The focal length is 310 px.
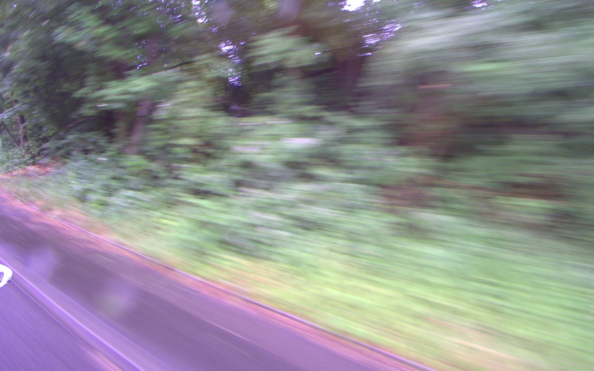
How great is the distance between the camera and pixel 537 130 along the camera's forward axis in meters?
4.69

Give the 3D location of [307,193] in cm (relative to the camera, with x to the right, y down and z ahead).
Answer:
(14, -1, 458)

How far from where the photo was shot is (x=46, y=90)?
9.69 meters

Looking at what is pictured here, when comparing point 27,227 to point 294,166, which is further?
point 27,227

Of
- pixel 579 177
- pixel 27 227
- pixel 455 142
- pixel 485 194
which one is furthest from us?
pixel 27 227

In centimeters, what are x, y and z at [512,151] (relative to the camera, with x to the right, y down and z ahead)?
(323, -62, 461)

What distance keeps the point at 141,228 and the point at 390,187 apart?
4.28 metres

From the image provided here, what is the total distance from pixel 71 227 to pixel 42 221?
35.6 inches

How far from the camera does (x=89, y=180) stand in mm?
7319

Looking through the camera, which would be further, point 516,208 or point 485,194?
point 485,194

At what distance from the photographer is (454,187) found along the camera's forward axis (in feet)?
15.3

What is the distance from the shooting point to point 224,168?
678cm

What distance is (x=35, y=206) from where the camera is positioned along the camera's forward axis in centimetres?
785

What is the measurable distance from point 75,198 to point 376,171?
7.34 meters

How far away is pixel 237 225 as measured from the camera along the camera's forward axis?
416 cm

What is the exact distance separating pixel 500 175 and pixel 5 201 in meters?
12.1

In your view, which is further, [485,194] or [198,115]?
[198,115]

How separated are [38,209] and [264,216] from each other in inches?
278

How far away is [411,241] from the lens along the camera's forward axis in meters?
5.06

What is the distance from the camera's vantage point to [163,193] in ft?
21.4

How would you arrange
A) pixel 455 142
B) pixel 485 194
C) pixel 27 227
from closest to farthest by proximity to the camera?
pixel 485 194 → pixel 455 142 → pixel 27 227

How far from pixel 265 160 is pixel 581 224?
4.87 m

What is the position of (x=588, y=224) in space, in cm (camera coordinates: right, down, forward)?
(432, 44, 455)
